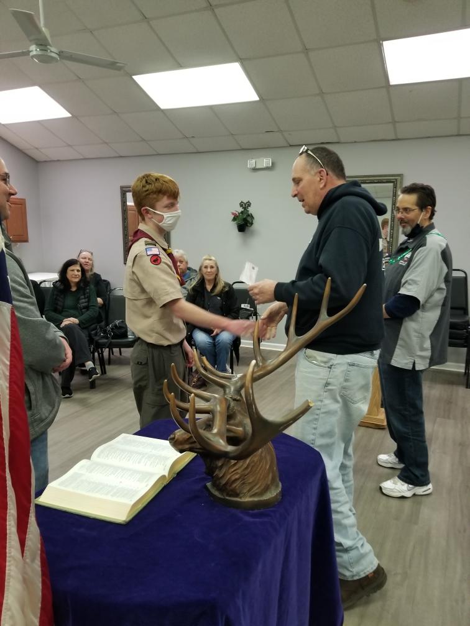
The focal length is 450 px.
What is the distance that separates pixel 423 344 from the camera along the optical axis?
224 centimetres

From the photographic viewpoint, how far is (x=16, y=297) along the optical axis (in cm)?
139

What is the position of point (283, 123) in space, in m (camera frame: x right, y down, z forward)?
(0.54, -2.11, 5.05)

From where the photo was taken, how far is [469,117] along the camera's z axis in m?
4.45

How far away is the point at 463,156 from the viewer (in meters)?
4.85

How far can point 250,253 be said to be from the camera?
602 centimetres

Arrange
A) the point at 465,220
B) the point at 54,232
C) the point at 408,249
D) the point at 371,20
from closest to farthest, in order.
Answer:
the point at 408,249 → the point at 371,20 → the point at 465,220 → the point at 54,232

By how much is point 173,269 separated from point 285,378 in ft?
10.3

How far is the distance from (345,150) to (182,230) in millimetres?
2399

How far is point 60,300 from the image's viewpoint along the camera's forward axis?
15.4ft

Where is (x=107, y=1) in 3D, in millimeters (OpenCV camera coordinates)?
(-1018, -2483, 3609)

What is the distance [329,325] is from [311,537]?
0.61 m

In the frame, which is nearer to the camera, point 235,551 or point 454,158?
point 235,551

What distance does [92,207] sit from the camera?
272 inches

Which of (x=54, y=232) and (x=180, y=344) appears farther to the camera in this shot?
(x=54, y=232)

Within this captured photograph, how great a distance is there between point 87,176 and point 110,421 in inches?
180

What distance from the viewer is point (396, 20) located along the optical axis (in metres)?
3.38

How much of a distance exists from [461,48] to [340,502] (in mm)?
3758

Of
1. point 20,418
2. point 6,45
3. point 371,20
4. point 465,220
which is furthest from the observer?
point 465,220

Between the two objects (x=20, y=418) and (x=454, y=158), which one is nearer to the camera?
(x=20, y=418)

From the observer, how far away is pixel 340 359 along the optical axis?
1552 millimetres

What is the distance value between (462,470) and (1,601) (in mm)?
2739

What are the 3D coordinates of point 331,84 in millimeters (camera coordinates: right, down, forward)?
(903, -2149, 4262)
